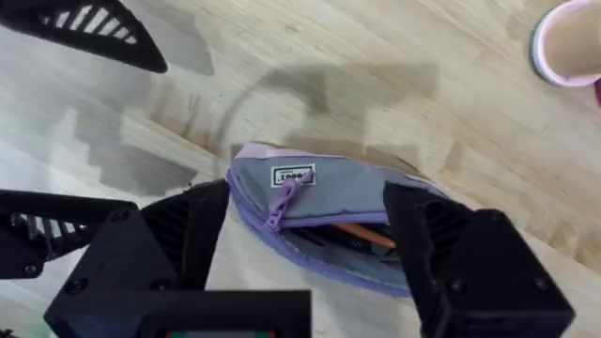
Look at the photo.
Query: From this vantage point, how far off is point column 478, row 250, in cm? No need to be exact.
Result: 12 centimeters
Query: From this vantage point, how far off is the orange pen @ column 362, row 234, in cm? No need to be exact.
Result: 29 centimeters
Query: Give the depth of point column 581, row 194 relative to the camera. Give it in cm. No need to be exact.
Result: 36 centimeters
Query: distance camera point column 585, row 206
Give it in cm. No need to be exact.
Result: 36 centimeters
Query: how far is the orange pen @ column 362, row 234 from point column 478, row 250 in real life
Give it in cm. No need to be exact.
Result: 18 centimeters
